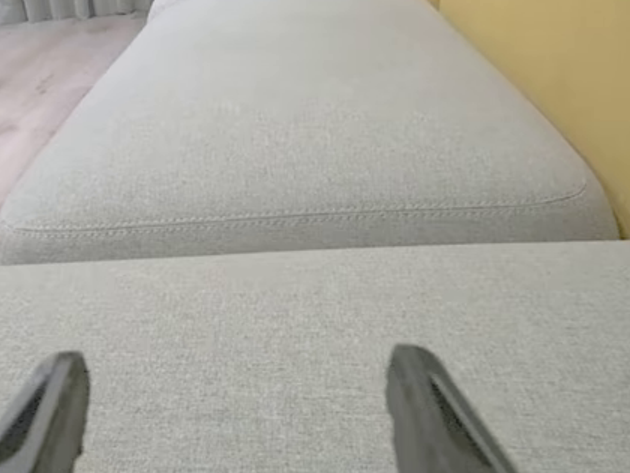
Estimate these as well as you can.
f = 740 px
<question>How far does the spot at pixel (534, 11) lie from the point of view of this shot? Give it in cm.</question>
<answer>94.4cm</answer>
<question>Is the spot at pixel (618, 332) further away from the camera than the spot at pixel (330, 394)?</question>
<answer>yes</answer>
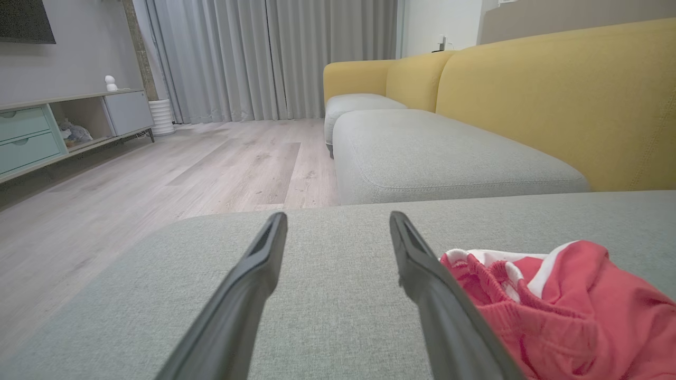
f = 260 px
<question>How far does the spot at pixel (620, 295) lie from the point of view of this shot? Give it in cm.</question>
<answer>15.0cm</answer>
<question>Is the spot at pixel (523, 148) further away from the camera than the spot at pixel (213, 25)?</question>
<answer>no</answer>
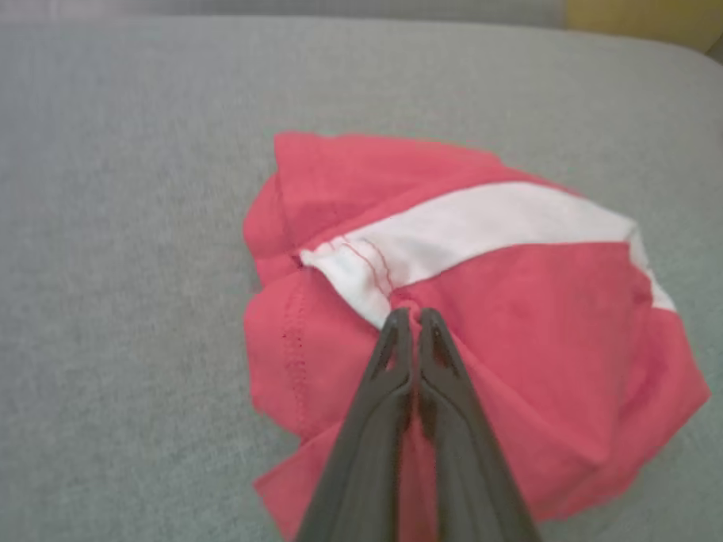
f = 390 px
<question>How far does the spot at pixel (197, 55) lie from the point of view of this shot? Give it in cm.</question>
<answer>25.6cm</answer>
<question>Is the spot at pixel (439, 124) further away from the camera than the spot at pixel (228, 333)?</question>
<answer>yes</answer>
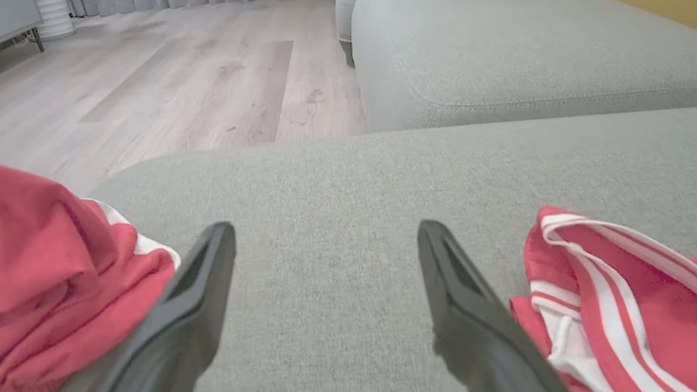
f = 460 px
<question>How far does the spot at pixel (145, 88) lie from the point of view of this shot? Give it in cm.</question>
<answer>181.1cm</answer>
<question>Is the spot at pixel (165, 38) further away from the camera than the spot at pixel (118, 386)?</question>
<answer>yes</answer>
